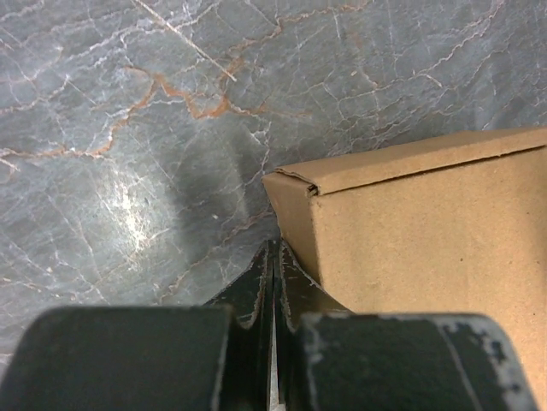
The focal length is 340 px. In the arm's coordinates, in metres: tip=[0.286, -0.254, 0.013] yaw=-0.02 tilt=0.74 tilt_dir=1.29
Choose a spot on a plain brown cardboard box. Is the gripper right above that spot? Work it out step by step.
Plain brown cardboard box: pixel (432, 224)
Where the gripper would land: (271, 247)
Gap right in the picture: about 0.043 m
Gap up in the picture: about 0.019 m
Picture right, in the arm's axes = (cos(yaw), sin(yaw)) = (cos(-0.02), sin(-0.02)) = (1.000, -0.020)
Picture up, in the arm's axes = (-sin(yaw), cos(yaw)) = (0.020, 1.000)
Move = gap right * picture right + gap up * picture up = 0.043 * (1.000, -0.020) + 0.019 * (0.020, 1.000) = (0.043, 0.018) m
New position = tip + move = (0.286, -0.254) + (0.043, 0.018) = (0.329, -0.236) m
Length of the move = sqrt(0.043^2 + 0.018^2) = 0.047 m
Lined up (within 0.02 m)? 0.047 >= 0.02, so no
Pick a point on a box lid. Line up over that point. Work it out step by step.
Box lid: pixel (346, 171)
Where the gripper would land: (271, 247)
Gap right in the picture: about 0.011 m
Gap up in the picture: about 0.037 m
Picture right, in the arm's axes = (cos(yaw), sin(yaw)) = (cos(-0.02), sin(-0.02)) = (1.000, -0.020)
Picture up, in the arm's axes = (-sin(yaw), cos(yaw)) = (0.020, 1.000)
Move = gap right * picture right + gap up * picture up = 0.011 * (1.000, -0.020) + 0.037 * (0.020, 1.000) = (0.012, 0.037) m
New position = tip + move = (0.286, -0.254) + (0.012, 0.037) = (0.298, -0.217) m
Length of the move = sqrt(0.012^2 + 0.037^2) = 0.039 m
Lined up before the move (within 0.02 m)? 0.039 >= 0.02, so no
